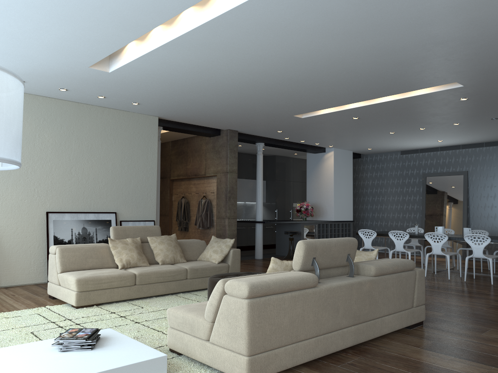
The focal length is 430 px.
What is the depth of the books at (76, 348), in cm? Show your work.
Opposite edges: (58, 348), (94, 347)
Actual size ~ 25.8 cm
Size in the image = sqrt((94 - 58)**2 + (348 - 347)**2) = 36 px
Distance from the camera = focal length * actual size / size in the image = 430 * 25.8 / 36 = 308.2 cm
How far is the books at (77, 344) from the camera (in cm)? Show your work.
Opposite edges: (54, 343), (100, 335)
Actual size ~ 34.2 cm
Size in the image = sqrt((100 - 54)**2 + (343 - 335)**2) = 47 px
Distance from the camera = focal length * actual size / size in the image = 430 * 34.2 / 47 = 312.9 cm
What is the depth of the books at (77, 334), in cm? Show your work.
Opposite edges: (55, 340), (99, 329)
Actual size ~ 33.7 cm
Size in the image = sqrt((99 - 55)**2 + (340 - 329)**2) = 45 px
Distance from the camera = focal length * actual size / size in the image = 430 * 33.7 / 45 = 322.0 cm
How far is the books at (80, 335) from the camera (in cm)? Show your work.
Opposite edges: (55, 340), (99, 329)
Actual size ~ 33.8 cm
Size in the image = sqrt((99 - 55)**2 + (340 - 329)**2) = 45 px
Distance from the camera = focal length * actual size / size in the image = 430 * 33.8 / 45 = 323.0 cm
